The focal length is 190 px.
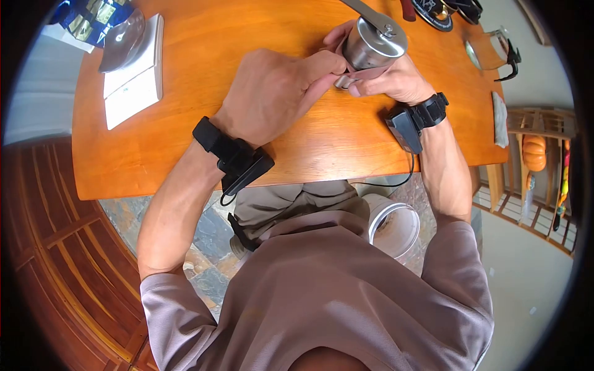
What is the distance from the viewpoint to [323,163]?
0.254 m

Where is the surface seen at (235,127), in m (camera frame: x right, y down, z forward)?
(-0.051, -0.047, 0.162)

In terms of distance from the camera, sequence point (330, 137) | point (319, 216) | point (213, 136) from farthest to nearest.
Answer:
point (319, 216), point (330, 137), point (213, 136)

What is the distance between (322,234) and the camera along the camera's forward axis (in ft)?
1.188

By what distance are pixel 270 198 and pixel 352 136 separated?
0.214 meters

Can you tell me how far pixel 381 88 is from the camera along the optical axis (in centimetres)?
16.9

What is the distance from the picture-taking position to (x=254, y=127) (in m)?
0.157

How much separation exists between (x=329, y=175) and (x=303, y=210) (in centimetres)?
20.1

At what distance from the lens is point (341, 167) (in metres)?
0.256

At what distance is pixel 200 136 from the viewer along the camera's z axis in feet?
0.532

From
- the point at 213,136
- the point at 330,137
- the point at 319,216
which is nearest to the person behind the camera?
the point at 213,136

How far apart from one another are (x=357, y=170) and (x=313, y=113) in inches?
3.95

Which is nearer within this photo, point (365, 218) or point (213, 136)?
point (213, 136)

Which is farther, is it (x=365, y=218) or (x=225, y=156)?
(x=365, y=218)

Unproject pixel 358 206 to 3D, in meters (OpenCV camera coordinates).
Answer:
(0.162, 0.064, 0.442)

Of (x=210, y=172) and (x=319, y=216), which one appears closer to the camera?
(x=210, y=172)

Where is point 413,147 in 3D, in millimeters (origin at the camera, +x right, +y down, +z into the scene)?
(169, -45, 225)

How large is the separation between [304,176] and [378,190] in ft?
3.129

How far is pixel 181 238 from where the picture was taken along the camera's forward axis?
0.192 meters

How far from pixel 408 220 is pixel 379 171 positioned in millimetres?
754

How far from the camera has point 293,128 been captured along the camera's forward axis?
24.5 cm

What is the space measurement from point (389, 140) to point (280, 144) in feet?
0.532

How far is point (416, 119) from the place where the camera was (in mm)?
207
